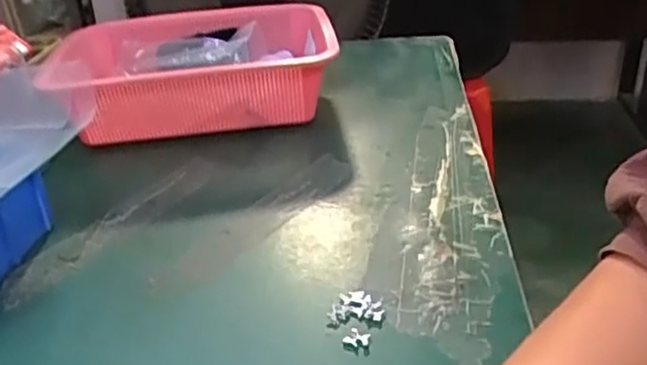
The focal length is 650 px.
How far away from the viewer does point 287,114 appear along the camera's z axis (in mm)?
646

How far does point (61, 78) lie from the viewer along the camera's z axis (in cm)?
58.1

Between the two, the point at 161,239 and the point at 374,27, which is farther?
the point at 374,27

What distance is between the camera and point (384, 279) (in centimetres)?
44.2

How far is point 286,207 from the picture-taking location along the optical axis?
533 mm

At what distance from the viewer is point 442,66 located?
31.00 inches

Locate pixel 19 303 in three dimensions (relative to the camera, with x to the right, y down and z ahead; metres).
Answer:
(-0.213, 0.085, 0.447)

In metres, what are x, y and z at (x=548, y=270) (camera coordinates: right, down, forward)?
(0.532, 0.209, 1.548)

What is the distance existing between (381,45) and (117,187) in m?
0.438

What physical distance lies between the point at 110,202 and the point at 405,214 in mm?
253

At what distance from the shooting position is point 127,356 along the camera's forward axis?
15.76 inches

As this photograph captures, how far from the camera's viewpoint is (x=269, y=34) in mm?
751

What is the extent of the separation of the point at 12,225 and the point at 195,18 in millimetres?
370

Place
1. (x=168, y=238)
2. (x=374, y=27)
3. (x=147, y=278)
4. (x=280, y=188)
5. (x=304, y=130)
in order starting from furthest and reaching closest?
(x=374, y=27) > (x=304, y=130) > (x=280, y=188) > (x=168, y=238) > (x=147, y=278)

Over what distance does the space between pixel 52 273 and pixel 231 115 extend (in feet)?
0.787

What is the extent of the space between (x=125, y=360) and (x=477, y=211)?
0.285m

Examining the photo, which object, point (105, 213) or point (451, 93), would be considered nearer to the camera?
point (105, 213)

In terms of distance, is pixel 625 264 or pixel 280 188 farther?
pixel 280 188

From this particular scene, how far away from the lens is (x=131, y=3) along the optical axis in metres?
0.877

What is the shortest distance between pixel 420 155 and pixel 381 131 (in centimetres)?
6.3

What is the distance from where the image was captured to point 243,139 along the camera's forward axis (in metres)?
0.653

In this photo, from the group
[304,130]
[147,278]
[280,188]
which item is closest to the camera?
[147,278]

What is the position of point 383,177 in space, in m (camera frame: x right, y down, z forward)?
(0.053, -0.004, 0.568)
